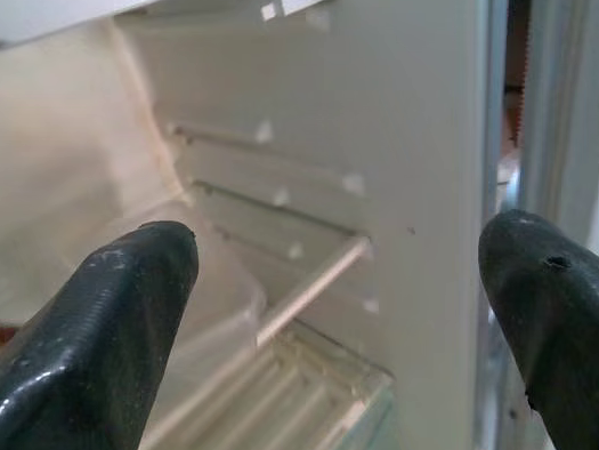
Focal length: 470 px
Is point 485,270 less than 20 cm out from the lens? Yes
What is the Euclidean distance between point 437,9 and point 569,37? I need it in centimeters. 6.2 cm or so.
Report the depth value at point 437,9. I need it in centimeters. Maybe 22.6 cm.
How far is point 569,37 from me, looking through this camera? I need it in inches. It's roughly 7.9 in from the lens.
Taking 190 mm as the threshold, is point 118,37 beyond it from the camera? Yes
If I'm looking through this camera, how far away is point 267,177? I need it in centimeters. Depth: 40.7 cm.
